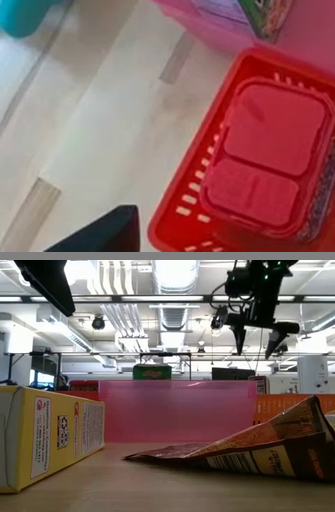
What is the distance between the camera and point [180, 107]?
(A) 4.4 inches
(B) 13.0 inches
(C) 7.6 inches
B
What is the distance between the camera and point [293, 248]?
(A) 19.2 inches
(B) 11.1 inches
B
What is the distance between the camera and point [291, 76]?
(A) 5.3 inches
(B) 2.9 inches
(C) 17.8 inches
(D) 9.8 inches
D
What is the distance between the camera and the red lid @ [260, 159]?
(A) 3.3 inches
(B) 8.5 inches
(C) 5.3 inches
B
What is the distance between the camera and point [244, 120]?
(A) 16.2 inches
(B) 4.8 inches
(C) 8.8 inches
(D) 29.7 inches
C
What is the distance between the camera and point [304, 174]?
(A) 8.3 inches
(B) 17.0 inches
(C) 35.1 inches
A
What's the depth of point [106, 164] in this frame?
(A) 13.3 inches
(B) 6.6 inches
A
